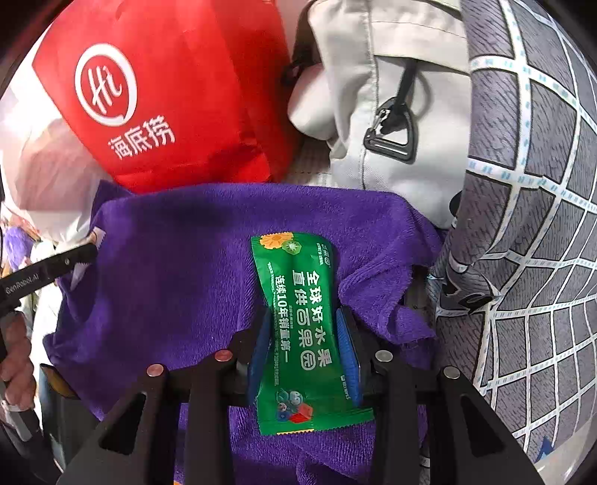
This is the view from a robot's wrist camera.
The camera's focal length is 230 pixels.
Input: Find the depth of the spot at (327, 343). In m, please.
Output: I'd say 0.108 m.
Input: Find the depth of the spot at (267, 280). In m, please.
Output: I'd say 0.126 m.
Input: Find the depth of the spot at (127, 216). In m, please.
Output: I'd say 0.191 m.
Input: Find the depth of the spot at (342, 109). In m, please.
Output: I'd say 0.128 m.
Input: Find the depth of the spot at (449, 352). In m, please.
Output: I'd say 0.090 m.
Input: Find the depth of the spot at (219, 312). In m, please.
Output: I'd say 0.151 m.
